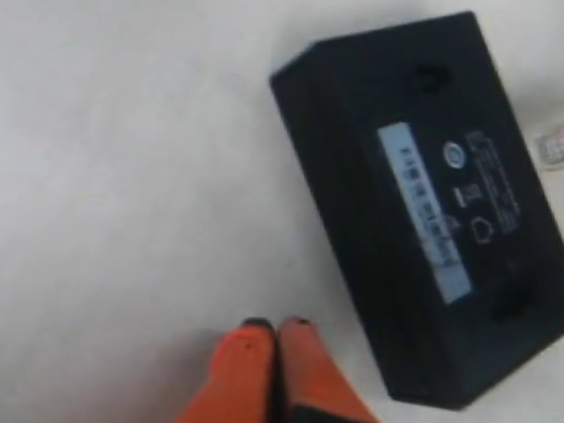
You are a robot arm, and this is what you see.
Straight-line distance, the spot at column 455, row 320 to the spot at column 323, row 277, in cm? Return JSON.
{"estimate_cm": 3.1}
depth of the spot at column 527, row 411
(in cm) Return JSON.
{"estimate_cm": 16.8}
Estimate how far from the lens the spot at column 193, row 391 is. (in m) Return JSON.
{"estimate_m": 0.120}
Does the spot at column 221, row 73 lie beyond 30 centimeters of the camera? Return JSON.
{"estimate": false}
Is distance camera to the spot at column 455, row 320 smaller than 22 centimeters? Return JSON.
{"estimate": true}
